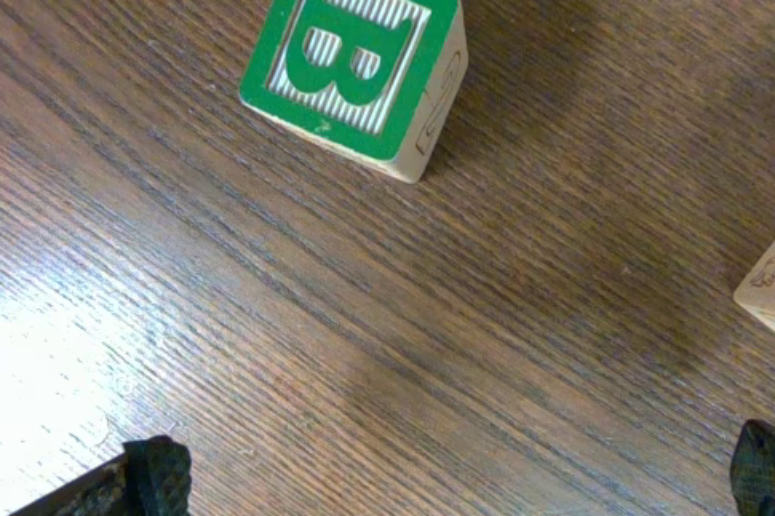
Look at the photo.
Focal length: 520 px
claw alignment to the block located at <360, 59>:
left: 1 cm, up: 7 cm
remaining stroke from the gripper tips to the block located at <360, 59>:
3 cm
